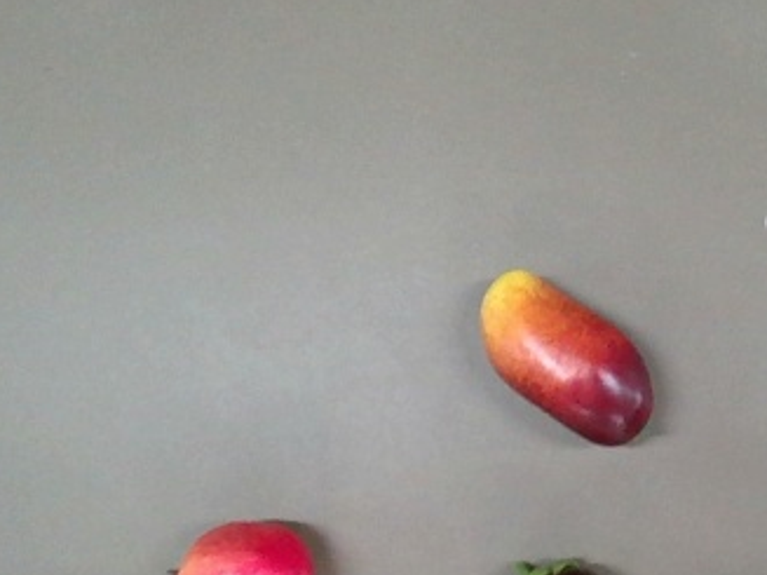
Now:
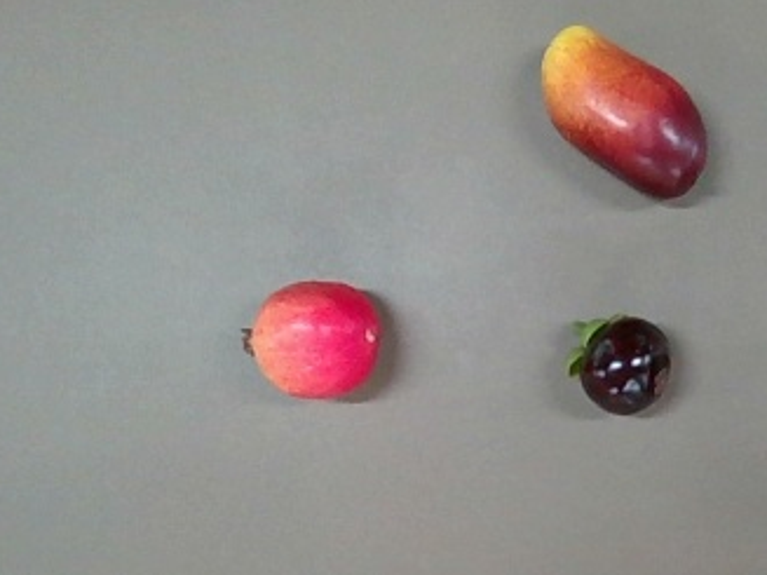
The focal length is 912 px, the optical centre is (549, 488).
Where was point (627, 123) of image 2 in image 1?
[567, 376]
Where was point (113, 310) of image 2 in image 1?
[40, 535]
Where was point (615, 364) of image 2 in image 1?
out of view
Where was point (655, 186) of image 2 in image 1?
[598, 435]
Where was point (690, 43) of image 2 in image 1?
[638, 280]
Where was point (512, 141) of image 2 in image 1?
[454, 375]
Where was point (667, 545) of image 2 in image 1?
out of view
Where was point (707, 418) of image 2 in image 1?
out of view
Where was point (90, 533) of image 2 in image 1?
out of view
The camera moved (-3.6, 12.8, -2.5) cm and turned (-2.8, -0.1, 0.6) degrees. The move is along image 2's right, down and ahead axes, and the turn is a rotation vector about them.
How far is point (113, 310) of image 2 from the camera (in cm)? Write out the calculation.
Same point in image 1: (40, 535)
Lens distortion: small
Without the rotation = (40, 535) rotated by (2.8, 0.1, -0.6) degrees = (43, 496)
Disparity in y = 496 - 310 = 186 px
Pixels from centre = 496 - 488 = 8 px
Depth = (focal length * move down - pixels from centre * move ahead) / disparity = (912 * 12.8 - 8 * (-2.5)) / 186 = (11673.6 - (-20)) / 186 = 11693.6 / 186 = 62.9 cm
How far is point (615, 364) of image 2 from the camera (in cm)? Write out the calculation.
Same point in image 1: out of view, so can't triangulate
Depth: about 56.0 cm
